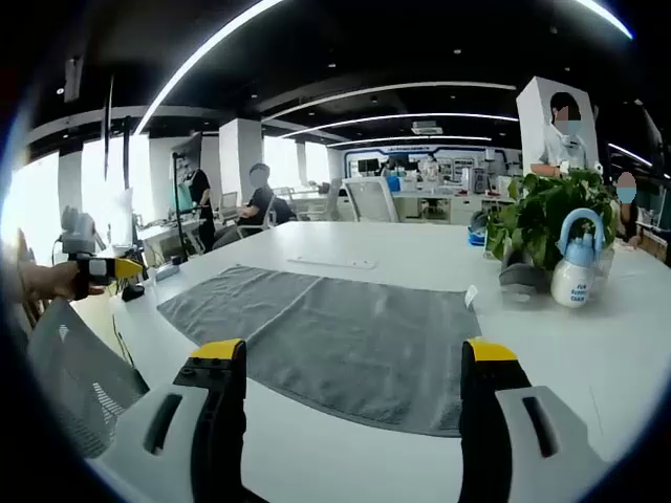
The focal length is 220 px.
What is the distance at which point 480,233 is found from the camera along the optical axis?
728mm

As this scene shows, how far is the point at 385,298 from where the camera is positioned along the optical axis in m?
0.46

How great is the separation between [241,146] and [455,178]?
573.3 cm

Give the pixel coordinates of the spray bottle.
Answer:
(577, 262)

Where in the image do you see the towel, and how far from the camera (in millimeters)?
[336, 341], 333 millimeters

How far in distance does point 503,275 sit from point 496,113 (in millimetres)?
5680

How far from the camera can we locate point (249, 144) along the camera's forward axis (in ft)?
13.39

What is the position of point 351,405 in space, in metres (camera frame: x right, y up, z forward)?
(0.005, -0.190, 0.212)

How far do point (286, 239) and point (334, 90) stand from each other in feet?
12.85

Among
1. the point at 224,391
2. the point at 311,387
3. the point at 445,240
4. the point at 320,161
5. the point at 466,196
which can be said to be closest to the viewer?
the point at 224,391

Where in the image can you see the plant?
[545,219]

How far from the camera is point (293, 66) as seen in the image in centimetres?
257.6

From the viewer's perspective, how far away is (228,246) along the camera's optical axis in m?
0.94

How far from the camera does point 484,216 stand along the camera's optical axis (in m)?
0.70

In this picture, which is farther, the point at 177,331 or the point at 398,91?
the point at 398,91

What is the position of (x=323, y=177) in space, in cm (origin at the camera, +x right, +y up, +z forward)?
(-66.3, 187.2, 599.9)

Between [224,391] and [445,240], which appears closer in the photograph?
[224,391]

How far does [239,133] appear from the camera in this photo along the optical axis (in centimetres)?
382.4

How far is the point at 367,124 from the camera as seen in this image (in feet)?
18.41

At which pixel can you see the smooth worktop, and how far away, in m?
(418, 246), 0.765 m

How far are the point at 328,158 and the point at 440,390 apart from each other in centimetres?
638.9
